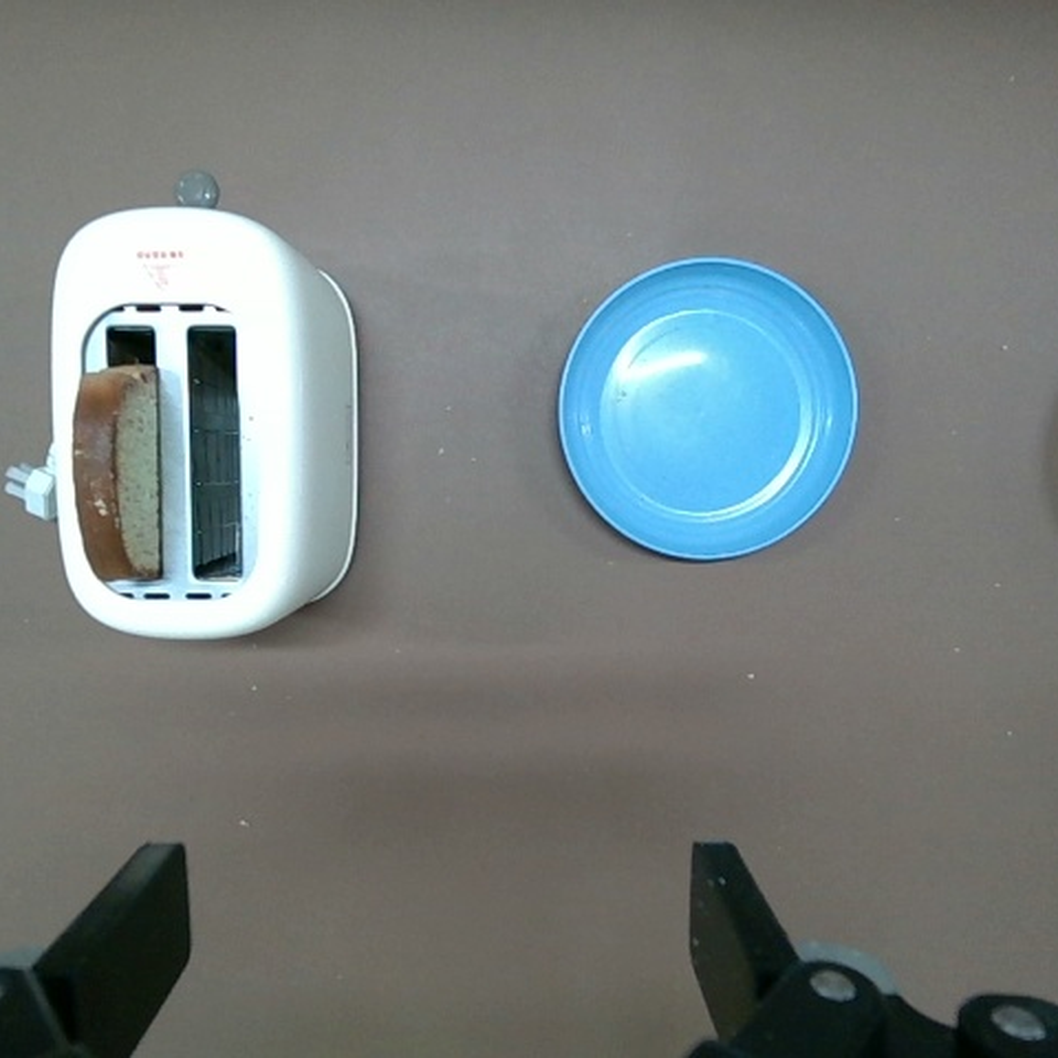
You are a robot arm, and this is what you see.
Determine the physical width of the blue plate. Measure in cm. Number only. 19.6
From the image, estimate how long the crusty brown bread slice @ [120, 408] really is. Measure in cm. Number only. 9.8
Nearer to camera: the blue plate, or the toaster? toaster
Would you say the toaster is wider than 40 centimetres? No
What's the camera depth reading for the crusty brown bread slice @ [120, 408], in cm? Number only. 39.0
